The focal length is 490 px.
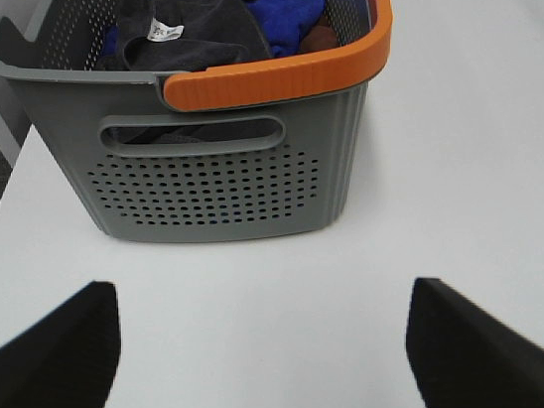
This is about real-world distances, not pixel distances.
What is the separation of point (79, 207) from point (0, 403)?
417 millimetres

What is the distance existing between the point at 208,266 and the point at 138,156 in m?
0.128

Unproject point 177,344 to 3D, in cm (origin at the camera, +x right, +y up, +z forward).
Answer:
(-7.2, -10.6, 37.5)

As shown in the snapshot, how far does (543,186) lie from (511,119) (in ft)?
0.300

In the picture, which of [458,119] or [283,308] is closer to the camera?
[283,308]

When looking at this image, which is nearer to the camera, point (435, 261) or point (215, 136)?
point (215, 136)

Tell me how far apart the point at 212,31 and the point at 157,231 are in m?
0.218

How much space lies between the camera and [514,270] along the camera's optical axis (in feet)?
1.333

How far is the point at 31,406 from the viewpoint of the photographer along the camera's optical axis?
7.8 centimetres

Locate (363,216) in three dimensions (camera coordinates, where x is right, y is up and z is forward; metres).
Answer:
(0.083, -0.012, 0.445)

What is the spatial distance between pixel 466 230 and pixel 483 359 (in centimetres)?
36.8

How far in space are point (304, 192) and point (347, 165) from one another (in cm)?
4.0

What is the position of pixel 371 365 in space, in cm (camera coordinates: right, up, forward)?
(7.2, -11.6, 36.2)

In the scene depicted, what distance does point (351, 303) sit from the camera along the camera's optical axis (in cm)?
39.2

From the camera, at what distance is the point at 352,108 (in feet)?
1.070

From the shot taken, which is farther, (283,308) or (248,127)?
(283,308)

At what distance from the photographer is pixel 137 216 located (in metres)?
0.392

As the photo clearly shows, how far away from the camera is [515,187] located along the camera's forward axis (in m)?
0.460

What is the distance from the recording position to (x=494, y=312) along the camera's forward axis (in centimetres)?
38.4

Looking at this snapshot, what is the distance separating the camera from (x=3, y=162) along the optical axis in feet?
4.302

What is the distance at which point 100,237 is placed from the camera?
0.437 m

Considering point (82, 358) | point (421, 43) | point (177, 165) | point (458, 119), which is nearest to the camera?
point (82, 358)

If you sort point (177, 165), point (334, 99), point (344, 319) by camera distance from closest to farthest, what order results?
point (334, 99)
point (177, 165)
point (344, 319)
